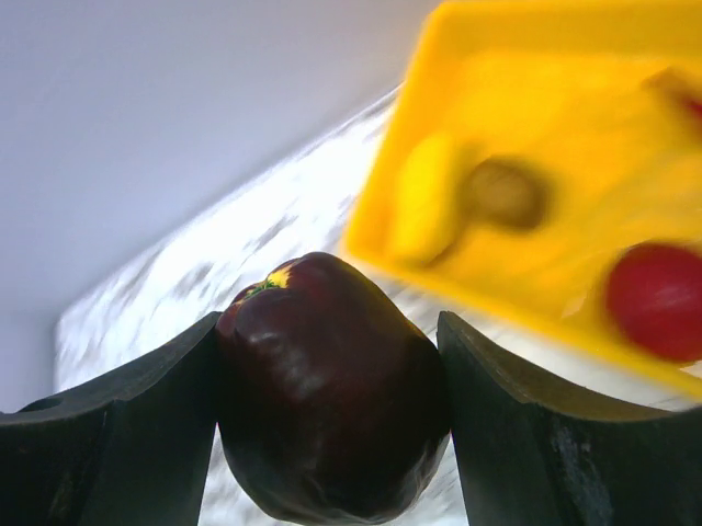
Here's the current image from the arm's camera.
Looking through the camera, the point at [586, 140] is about 34.3 cm away.
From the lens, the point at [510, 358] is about 9.9 cm away.
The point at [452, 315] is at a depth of 14.0 cm.
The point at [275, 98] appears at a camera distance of 45.3 cm.
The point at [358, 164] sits 47.1 cm from the camera.
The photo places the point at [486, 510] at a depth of 9.5 cm.
